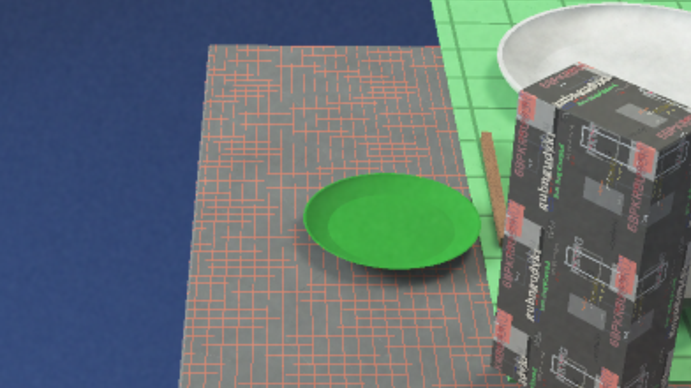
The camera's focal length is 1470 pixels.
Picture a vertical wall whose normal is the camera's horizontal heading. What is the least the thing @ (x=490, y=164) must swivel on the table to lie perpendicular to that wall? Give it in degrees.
2°
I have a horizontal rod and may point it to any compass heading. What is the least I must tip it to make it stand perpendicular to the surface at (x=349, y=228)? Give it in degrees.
90°
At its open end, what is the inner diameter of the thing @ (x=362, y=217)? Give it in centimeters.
13 cm
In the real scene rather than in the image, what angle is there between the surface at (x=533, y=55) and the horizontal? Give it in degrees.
23°
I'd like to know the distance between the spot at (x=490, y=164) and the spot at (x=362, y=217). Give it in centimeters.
13 cm
